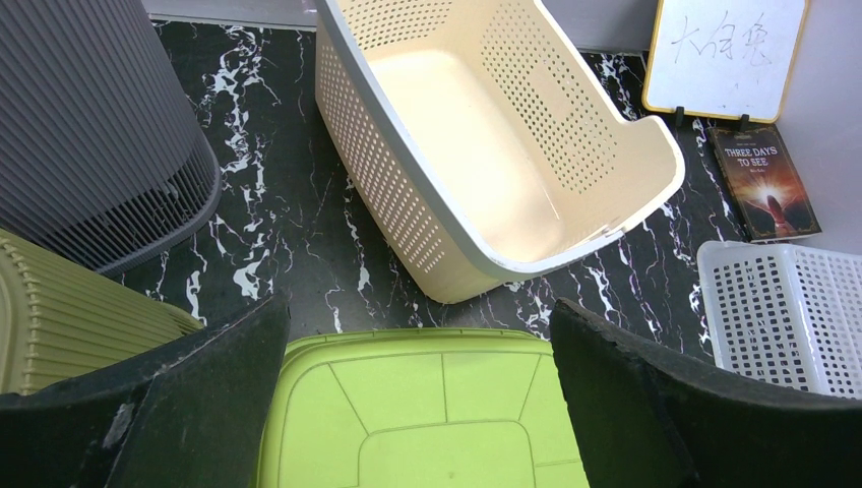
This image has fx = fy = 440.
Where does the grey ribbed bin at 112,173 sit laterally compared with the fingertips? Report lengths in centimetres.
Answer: left by 23.2 cm
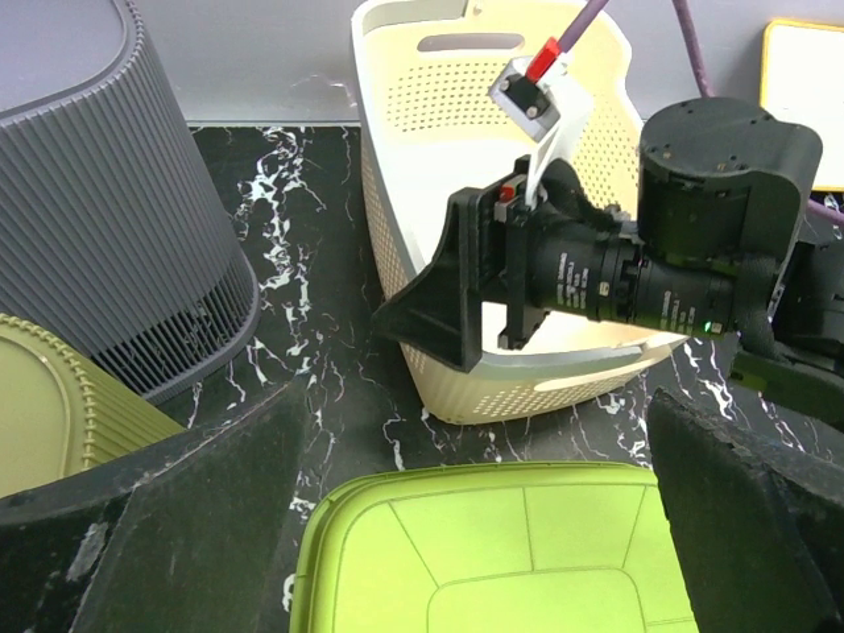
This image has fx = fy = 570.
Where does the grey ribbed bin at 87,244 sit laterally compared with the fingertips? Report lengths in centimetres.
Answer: left by 22.9 cm
